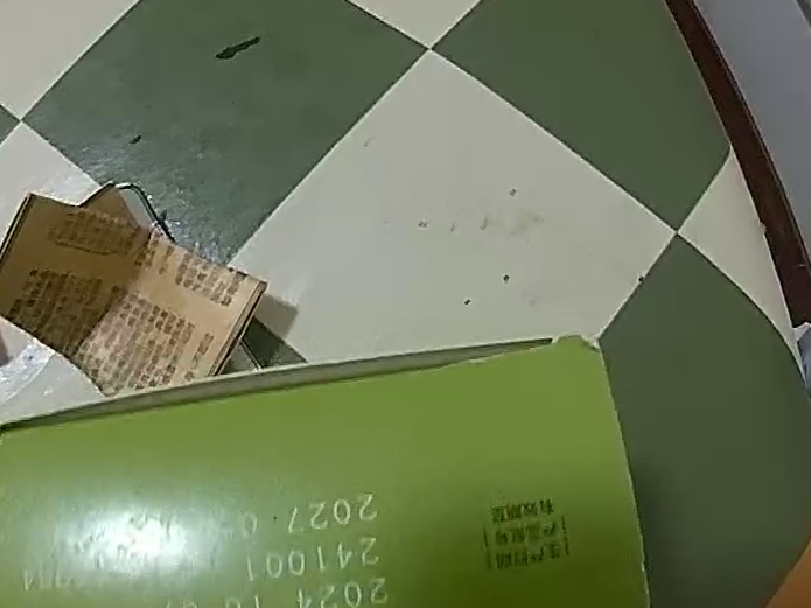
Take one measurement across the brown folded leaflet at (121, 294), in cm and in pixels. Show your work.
Physical size ≈ 3.5 cm
Endpoints: (76, 368), (159, 233)
Size in the image = √((159 − 76)² + (368 − 233)²) = 158 px
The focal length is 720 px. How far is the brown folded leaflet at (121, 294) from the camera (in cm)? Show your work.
Distance = focal length × physical size / size in the image = 720 × 3.5 / 158 = 15.9 cm
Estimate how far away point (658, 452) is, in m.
0.146
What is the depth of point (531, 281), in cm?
15.4
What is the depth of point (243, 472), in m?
0.084
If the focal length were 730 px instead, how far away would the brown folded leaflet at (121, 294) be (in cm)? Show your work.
Distance = focal length × physical size / size in the image = 730 × 3.5 / 158 = 16.2 cm
